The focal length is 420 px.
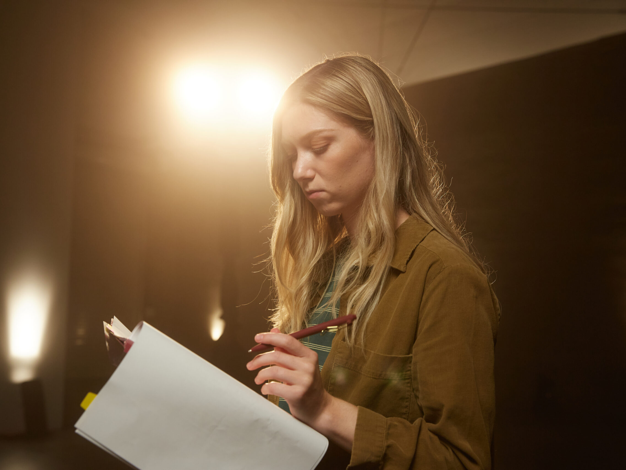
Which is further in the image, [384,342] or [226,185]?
[226,185]

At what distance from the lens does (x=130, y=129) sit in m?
2.04

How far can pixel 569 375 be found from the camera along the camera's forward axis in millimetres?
1659

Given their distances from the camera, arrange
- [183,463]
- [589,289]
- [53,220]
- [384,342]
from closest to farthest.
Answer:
[183,463]
[384,342]
[589,289]
[53,220]

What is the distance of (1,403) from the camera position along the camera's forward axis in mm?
1866

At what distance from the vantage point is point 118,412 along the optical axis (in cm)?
46

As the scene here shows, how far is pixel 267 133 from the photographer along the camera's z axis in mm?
2089

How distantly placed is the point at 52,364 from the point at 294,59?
1.88 m

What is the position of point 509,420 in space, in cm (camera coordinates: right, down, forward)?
(79, 75, 172)

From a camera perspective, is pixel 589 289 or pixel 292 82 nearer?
pixel 292 82

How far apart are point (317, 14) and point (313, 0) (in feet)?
0.22

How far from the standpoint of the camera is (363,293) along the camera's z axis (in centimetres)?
74

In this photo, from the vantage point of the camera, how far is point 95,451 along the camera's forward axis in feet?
6.08

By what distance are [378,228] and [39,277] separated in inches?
72.7

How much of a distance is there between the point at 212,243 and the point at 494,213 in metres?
1.30

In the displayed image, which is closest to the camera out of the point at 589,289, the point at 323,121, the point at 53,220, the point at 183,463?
the point at 183,463

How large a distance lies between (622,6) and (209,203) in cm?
196

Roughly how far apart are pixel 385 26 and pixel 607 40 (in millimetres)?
925

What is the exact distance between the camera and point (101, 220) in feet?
6.56

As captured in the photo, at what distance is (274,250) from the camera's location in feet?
3.45

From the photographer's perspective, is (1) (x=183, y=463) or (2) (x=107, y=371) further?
(2) (x=107, y=371)

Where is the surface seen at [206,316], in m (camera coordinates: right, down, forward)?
(-0.51, 0.39, 2.00)

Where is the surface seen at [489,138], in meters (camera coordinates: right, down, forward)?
(0.77, -0.42, 1.86)
